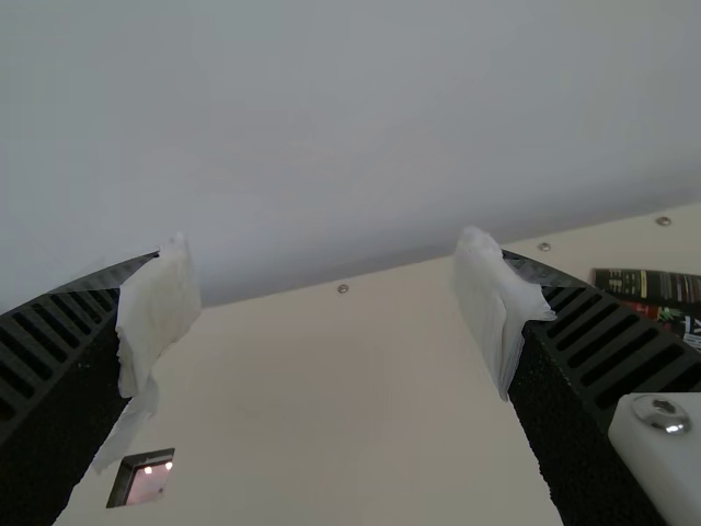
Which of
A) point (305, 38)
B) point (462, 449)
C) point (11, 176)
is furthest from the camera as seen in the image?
point (11, 176)

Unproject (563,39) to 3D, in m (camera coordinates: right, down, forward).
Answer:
(0.219, -0.230, 0.438)

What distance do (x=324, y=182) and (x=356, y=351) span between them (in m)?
0.208

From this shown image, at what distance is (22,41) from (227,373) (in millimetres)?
401

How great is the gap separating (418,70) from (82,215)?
17.91 inches

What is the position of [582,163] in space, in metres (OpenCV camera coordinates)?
(0.286, -0.123, 0.529)

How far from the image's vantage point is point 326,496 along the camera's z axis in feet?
1.241

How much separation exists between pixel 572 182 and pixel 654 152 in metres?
0.099

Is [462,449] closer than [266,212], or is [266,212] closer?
[462,449]

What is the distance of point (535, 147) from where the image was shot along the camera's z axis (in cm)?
51.3

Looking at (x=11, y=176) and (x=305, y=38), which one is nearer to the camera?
(x=305, y=38)

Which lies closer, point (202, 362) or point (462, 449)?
point (462, 449)

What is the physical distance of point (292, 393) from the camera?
46.3 cm

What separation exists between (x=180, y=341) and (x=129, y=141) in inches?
10.00

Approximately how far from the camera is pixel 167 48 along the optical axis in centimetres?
43.1

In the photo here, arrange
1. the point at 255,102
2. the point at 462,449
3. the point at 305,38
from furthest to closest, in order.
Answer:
1. the point at 255,102
2. the point at 305,38
3. the point at 462,449

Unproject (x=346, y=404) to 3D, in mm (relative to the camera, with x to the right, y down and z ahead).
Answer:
(-5, 145, 438)

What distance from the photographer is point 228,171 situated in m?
0.520

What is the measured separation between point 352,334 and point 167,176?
29.5 centimetres

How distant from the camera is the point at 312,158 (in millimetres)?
512

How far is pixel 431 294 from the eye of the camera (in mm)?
517

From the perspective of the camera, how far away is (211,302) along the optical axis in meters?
0.652

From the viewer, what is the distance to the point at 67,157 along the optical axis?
50.2 centimetres
